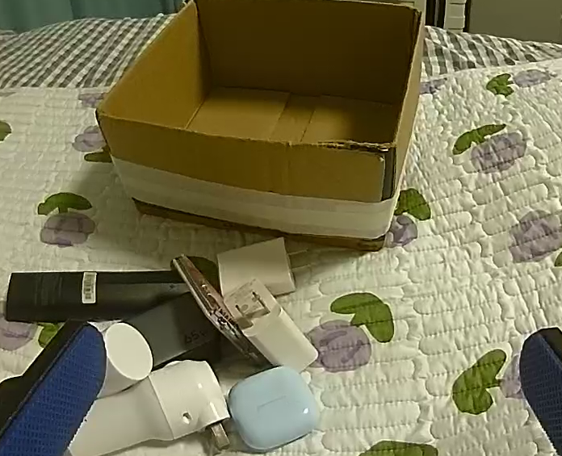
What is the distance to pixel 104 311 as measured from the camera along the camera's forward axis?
34.3cm

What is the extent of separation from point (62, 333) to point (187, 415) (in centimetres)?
19.0

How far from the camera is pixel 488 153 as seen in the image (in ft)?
1.264

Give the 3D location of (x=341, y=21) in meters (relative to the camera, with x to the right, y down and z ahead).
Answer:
(0.054, -0.186, 0.419)

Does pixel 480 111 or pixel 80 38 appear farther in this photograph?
pixel 80 38

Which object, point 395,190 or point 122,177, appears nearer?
point 395,190

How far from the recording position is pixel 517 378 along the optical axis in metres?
0.267

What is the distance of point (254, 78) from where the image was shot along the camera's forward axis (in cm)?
49.7

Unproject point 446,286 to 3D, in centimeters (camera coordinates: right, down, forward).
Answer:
(11.5, 4.3, 33.4)

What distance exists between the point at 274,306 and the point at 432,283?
11.9 cm

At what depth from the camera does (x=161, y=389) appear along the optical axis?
270 mm

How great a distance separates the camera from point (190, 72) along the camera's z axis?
1.532 ft

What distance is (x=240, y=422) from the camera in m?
0.271

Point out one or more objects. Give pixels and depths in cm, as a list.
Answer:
- black cylinder (82, 292): 34.3 cm
- white bottle (131, 355): 27.0 cm
- light blue earbud case (272, 407): 27.4 cm
- floral quilt (559, 286): 29.5 cm
- open cardboard box (252, 165): 32.3 cm
- white plug (179, 407): 26.8 cm

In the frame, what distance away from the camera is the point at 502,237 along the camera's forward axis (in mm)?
345

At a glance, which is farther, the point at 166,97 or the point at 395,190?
the point at 166,97

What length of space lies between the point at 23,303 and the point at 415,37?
38.1 centimetres

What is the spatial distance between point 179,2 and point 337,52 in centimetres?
215.9
